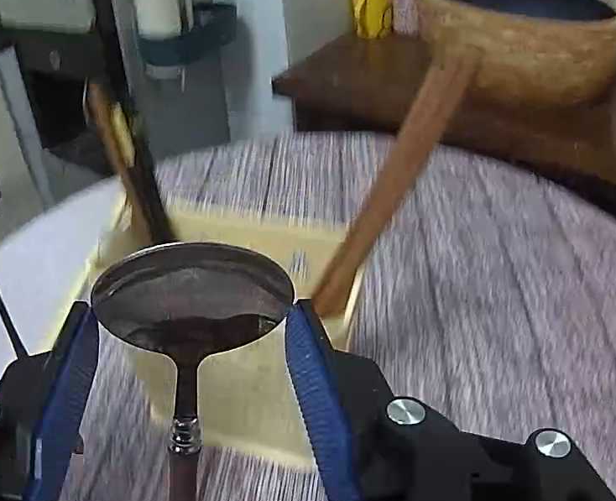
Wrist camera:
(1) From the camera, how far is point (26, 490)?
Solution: 2.5 inches
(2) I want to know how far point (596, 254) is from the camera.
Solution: 18.9 inches
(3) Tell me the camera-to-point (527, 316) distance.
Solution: 16.8 inches
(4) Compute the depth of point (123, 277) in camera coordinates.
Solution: 4.5 inches
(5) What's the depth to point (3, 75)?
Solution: 34.7 inches
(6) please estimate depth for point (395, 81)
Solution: 32.3 inches
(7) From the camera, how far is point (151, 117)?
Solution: 33.9 inches
